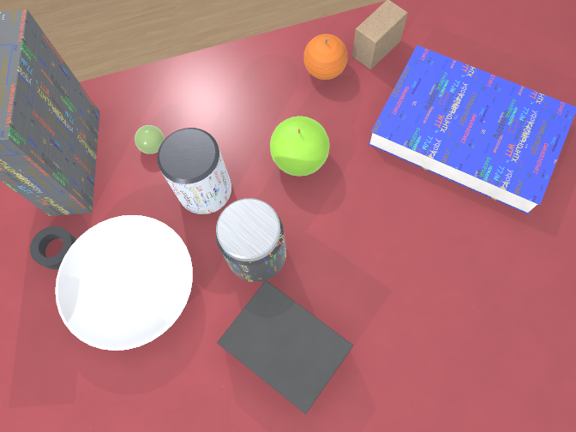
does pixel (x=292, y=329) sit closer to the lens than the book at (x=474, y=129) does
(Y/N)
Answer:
Y
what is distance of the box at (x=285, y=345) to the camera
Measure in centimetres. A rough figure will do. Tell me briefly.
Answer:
Close to 57 cm.
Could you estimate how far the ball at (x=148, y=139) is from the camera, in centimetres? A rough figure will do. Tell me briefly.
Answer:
About 69 cm.
